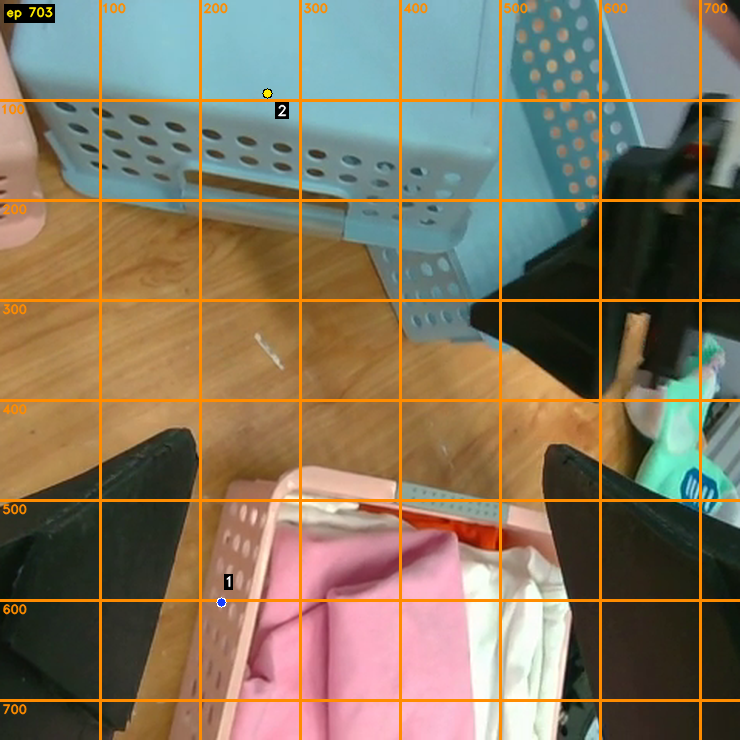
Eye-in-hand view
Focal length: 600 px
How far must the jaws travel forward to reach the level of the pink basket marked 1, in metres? 0.021 m.
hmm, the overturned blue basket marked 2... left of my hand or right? Left.
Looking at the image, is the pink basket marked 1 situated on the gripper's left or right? Left.
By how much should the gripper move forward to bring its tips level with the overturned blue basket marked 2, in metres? 0.147 m.
